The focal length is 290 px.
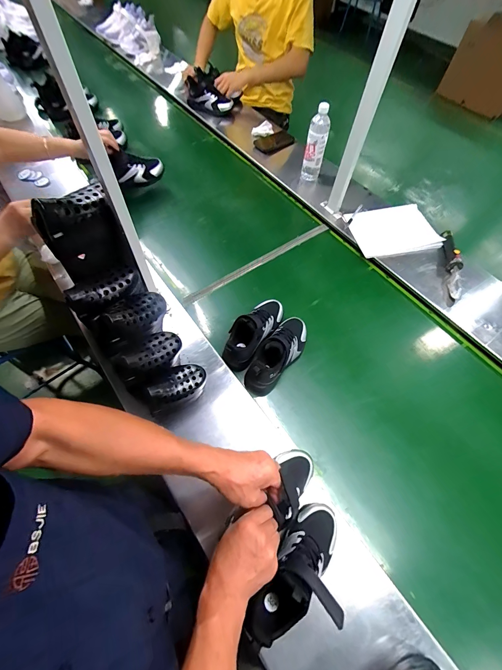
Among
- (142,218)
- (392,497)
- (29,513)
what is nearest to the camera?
(29,513)

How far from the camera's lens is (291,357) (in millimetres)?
676

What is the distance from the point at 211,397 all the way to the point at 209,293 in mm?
310

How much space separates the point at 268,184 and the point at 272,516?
1059 mm

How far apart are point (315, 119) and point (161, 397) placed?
0.91 meters

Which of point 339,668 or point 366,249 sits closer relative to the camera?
point 339,668

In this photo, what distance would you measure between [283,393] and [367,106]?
71.6 centimetres

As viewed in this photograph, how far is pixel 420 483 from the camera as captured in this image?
1.899 feet

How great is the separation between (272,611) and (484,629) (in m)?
0.37

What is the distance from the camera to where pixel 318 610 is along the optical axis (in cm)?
47.7

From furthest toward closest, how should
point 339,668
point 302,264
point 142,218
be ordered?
point 142,218 → point 302,264 → point 339,668

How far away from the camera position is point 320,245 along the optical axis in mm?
918

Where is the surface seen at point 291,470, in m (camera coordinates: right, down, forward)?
(0.076, 0.252, 0.534)

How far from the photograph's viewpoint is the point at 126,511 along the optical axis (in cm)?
35.9

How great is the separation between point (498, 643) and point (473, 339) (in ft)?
1.96

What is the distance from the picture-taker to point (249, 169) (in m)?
1.14

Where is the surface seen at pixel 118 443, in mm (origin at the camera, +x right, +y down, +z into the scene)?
(-155, 127, 333)

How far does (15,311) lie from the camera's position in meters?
0.88

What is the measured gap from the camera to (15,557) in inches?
7.44

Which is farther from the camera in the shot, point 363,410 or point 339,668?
point 363,410

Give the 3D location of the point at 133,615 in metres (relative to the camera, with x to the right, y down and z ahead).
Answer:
(-0.108, 0.257, 0.262)

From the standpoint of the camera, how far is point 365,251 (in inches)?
34.59
